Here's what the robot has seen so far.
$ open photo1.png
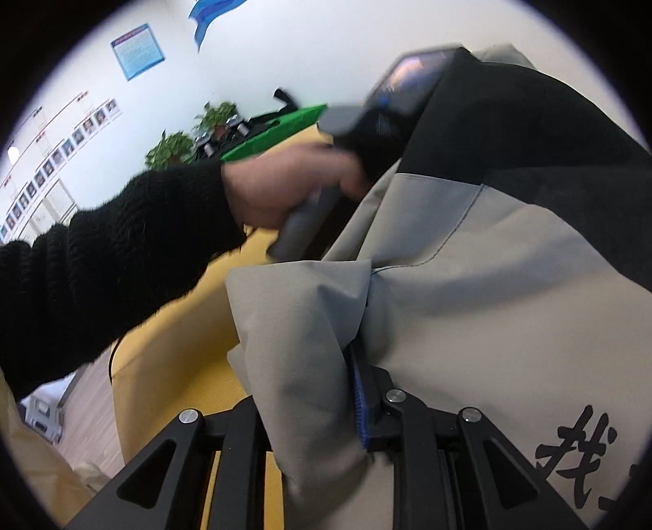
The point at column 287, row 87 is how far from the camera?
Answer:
Roughly 122.3 cm.
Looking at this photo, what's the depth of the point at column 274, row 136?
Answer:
Roughly 103.4 cm.
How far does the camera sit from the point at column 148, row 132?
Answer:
Roughly 152.0 cm.
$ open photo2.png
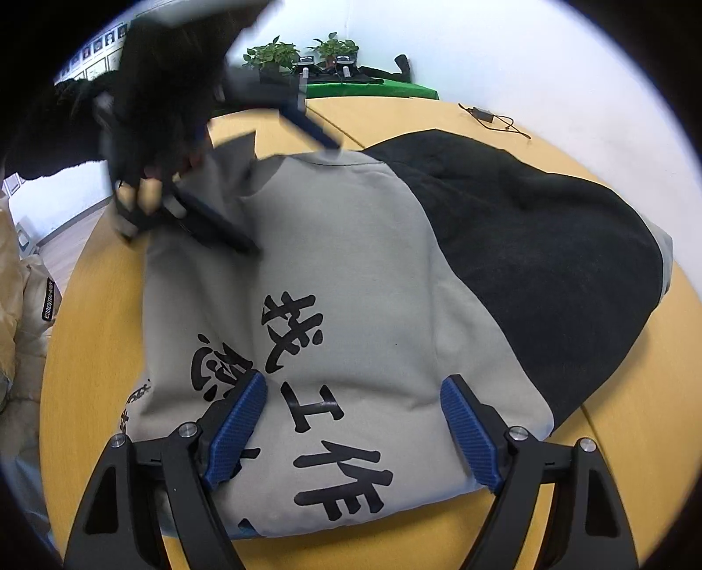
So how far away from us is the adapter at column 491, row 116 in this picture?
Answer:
Roughly 59.6 cm.
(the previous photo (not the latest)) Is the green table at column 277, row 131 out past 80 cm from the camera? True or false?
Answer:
True.
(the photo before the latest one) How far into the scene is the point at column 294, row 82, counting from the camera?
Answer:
Roughly 115.9 cm.
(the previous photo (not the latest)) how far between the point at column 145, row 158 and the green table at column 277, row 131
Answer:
Roughly 144.7 cm.
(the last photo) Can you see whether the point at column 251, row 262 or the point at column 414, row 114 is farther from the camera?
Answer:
The point at column 414, row 114.
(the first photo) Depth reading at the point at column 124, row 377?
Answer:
Roughly 24.0 cm.
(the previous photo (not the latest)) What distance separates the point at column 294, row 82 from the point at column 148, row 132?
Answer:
Roughly 144.5 cm.
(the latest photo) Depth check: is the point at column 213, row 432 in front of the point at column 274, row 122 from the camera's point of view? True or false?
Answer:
True.
